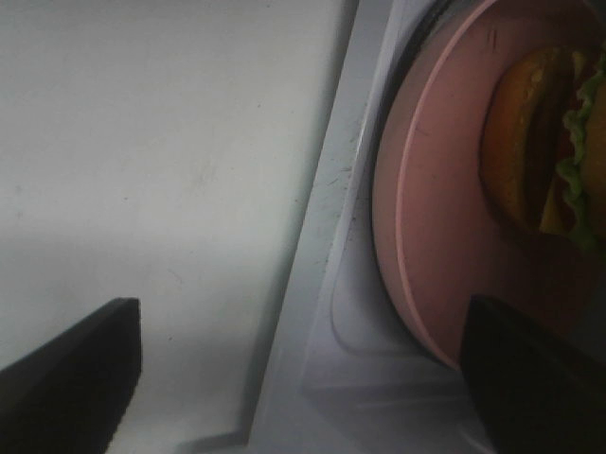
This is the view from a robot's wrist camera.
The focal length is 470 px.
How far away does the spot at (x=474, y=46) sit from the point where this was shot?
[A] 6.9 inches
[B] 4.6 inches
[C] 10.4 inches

[C]

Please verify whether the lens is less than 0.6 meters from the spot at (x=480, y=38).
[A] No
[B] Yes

[B]

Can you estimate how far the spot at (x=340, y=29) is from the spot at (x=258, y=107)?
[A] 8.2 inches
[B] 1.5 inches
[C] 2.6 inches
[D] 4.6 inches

[C]

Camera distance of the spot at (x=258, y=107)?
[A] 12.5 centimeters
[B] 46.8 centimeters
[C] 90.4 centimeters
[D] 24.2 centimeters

[D]

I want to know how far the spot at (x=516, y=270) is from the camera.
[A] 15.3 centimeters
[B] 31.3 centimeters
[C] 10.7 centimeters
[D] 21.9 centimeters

[B]

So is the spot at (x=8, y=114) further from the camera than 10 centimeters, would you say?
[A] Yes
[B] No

[A]

